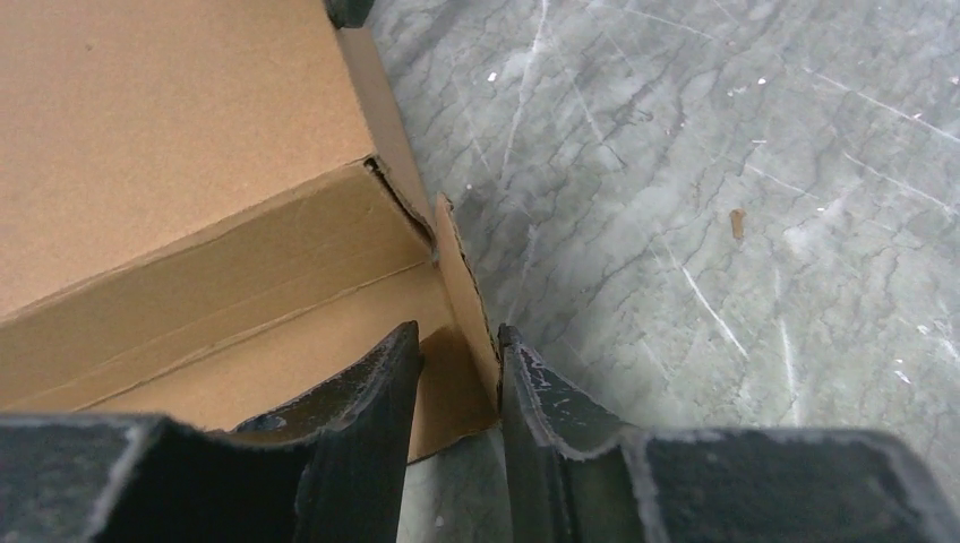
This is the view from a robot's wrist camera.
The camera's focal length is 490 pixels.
how far is the plain brown corrugated cardboard box @ 228,246 off the gripper centerline, left or right, in cm? Reply in plain English.
About 6 cm to the left.

